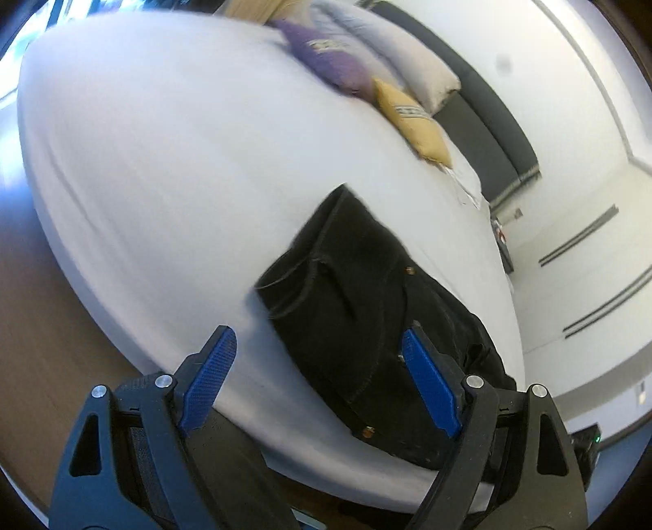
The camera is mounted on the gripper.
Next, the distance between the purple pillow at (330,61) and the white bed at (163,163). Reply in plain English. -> 671 mm
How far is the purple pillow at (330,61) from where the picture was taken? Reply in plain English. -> Around 577 mm.
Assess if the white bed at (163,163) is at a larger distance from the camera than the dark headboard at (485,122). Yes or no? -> no
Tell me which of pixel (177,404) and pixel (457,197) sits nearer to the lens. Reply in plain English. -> Pixel (177,404) is nearer the lens.
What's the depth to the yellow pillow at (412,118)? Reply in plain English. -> That's 760 mm.
